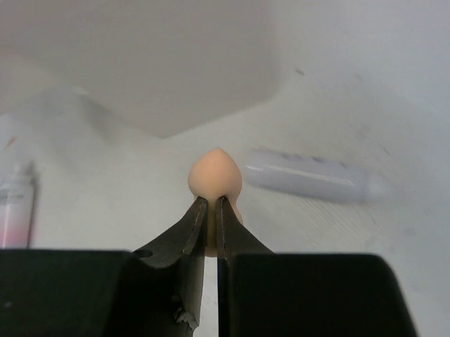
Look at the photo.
Prompt: Guess the length of the white tube. Roughly is fine.
Response: 185mm.

Prompt: Is the white tube more than 100mm wide, edge to edge? True or false?
Response: False.

Prompt: Where along the depth axis is the white tube, counting from the camera? Roughly is fine.
Response: 361mm.

Prompt: Estimate the camera's range to the tan egg-shaped sponge. Roughly is fine.
Response: 143mm.

